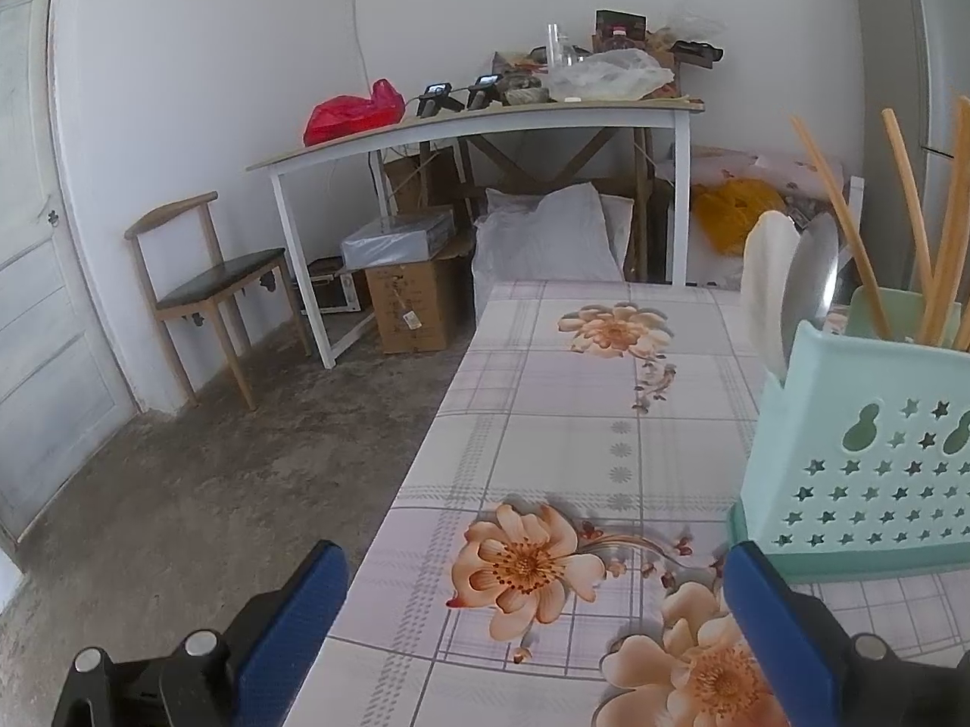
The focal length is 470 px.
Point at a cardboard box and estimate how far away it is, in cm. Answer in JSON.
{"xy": [422, 301], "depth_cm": 136.5}
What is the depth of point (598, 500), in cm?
27.7
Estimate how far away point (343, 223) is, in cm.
207.3
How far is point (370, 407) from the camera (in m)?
1.259
